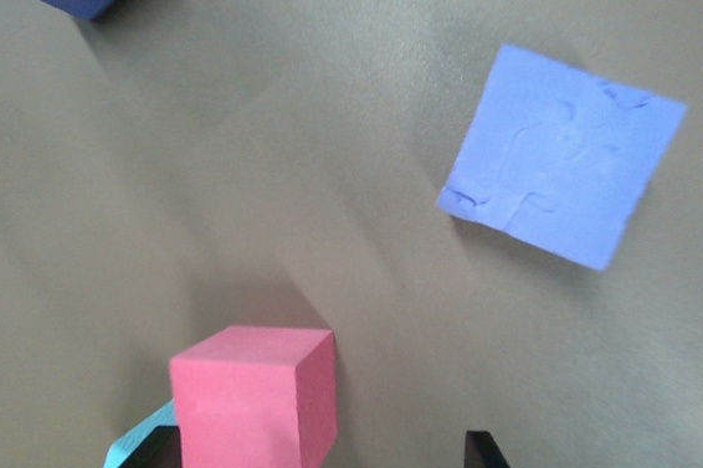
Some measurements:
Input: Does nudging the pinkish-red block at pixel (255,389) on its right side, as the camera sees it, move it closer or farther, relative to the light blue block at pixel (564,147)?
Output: farther
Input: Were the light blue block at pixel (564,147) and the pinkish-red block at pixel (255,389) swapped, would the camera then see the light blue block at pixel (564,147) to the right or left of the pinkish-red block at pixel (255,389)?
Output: left
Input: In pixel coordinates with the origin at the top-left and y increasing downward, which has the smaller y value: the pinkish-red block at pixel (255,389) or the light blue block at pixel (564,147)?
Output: the light blue block
